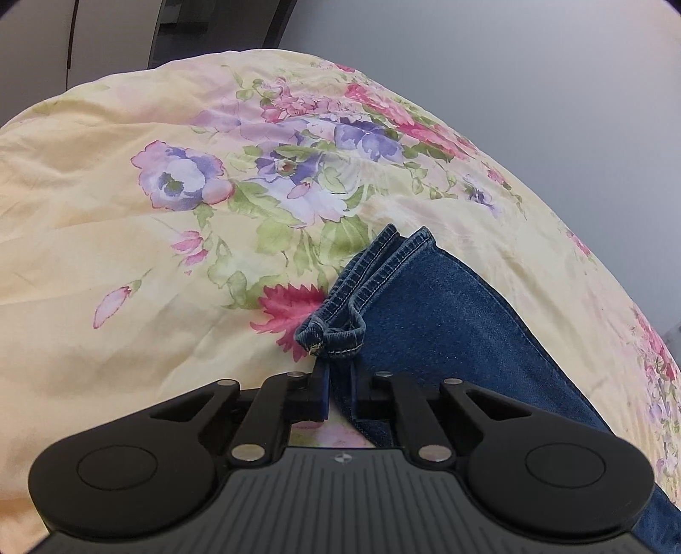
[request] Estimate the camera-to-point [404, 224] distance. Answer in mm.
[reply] 288 mm
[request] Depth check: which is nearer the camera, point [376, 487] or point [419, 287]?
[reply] Point [376, 487]
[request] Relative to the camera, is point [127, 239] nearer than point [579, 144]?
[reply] Yes
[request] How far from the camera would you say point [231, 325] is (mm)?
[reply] 165 mm
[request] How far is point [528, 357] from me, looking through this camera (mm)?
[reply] 230 mm
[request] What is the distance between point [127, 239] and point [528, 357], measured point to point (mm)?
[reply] 308 mm
